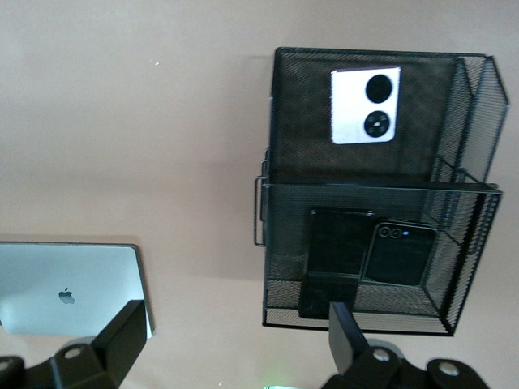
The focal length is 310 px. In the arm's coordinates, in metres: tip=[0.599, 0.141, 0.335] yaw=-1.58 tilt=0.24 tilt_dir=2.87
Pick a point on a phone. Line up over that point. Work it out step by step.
Phone: at (402, 245)
Spot straight below the gripper: (261, 188)
Error right in the picture ~ 0.165 m
Error up in the picture ~ -0.069 m
Picture right, in the arm's axes = (cos(yaw), sin(yaw)) = (cos(-1.58), sin(-1.58)) = (-0.009, -1.000)
Picture up, in the arm's axes = (-sin(yaw), cos(yaw)) = (1.000, -0.009)
Move = error right * picture right + error up * picture up = 0.165 * (-0.009, -1.000) + (-0.069) * (1.000, -0.009) = (-0.070, -0.164) m
New position = tip + move = (0.599, 0.141) + (-0.070, -0.164) = (0.529, -0.023) m
Length of the move = sqrt((-0.070)**2 + (-0.164)**2) = 0.178 m
Lined up before moving (within 0.02 m)? 0.178 >= 0.02, so no
